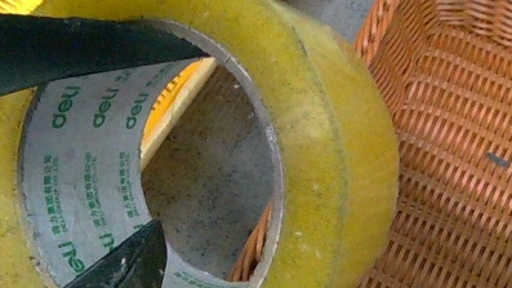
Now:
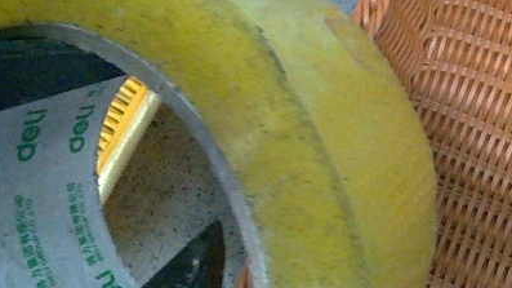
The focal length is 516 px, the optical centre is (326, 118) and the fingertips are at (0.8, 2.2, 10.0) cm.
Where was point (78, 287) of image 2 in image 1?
[120, 230]
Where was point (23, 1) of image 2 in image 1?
[140, 4]
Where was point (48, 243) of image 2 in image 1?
[103, 193]
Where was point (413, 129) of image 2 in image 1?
[386, 120]
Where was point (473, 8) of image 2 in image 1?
[449, 60]
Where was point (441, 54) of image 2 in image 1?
[420, 96]
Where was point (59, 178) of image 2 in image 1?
[116, 146]
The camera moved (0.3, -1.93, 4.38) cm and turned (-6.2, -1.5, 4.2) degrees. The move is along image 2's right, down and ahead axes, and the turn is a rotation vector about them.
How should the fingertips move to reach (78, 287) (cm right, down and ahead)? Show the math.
Match in image 1: (120, 230)
Lens distortion: small
Without the rotation = (120, 230) rotated by (6.2, 1.5, -4.2) degrees = (146, 186)
Shift in y = 186 − 287 = -101 px
Pixels from centre = 186 − 118 = 68 px
Depth = (focal length × move down − pixels from centre × move ahead) / shift = (516 × (-1.93) − 68 × 4.38) / (-101) = (-995.88 − 297.84) / (-101) = -1293.72 / (-101) = 12.8 cm
Right of the camera = (x − centre x) × depth / focal length = (78 − 326) × 12.8 / 516 = -6.2 cm
Down from the camera = (y − centre y) × depth / focal length = (287 − 118) × 12.8 / 516 = 4.2 cm
Offset = (right, down, depth) − fingertips = (-6.2, 4.2, 12.8) − (0.8, 2.2, 10.0) = (-7.0, 2.0, 2.8) cm
Would the fingertips close on that exact spot? no
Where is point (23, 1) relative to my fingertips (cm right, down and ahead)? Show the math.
Match in image 1: (140, 4)
Lens distortion: small
Without the rotation = (140, 4) rotated by (6.2, 1.5, -4.2) degrees = (140, -41)
Shift in x = 140 − 23 = 117 px
Pixels from centre = 140 − 326 = -186 px
Depth = (focal length × move right − pixels from centre × move ahead) / shift = (516 × 0.3 − (-186) × 4.38) / 117 = (154.8 − (-814.68)) / 117 = 969.48 / 117 = 8.3 cm
Right of the camera = (x − centre x) × depth / focal length = (23 − 326) × 8.3 / 516 = -4.9 cm
Down from the camera = (y − centre y) × depth / focal length = (1 − 118) × 8.3 / 516 = -1.9 cm
Offset = (right, down, depth) − fingertips = (-4.9, -1.9, 8.3) − (0.8, 2.2, 10.0) = (-5.7, -4.1, -1.7) cm
Would the fingertips close on that exact spot? no
